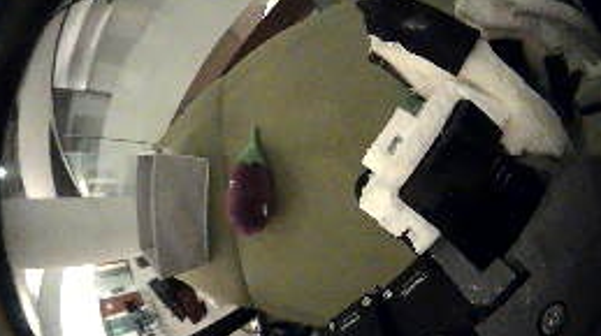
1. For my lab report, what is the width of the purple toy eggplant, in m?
Around 0.069 m, I'd say.
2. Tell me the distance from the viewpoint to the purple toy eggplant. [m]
It's about 0.283 m away.
